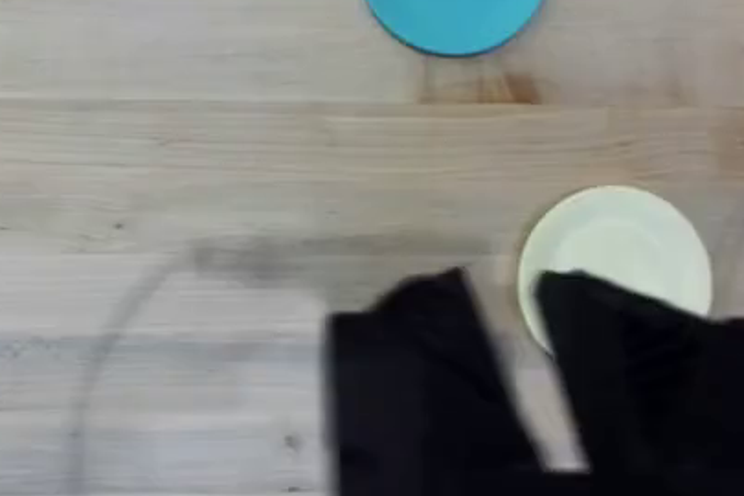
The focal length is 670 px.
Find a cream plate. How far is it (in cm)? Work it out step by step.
Position in the image: (616, 248)
Opposite edges: (516, 286), (699, 237)
Size in pixels = √((699 - 516)² + (286 - 237)²) = 189 px
Actual size ≈ 11.5 cm
Depth = focal length × actual size / size in pixels = 670 × 11.5 / 189 = 40.8 cm
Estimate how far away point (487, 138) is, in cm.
40.3
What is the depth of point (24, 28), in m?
0.397
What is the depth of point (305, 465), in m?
0.387
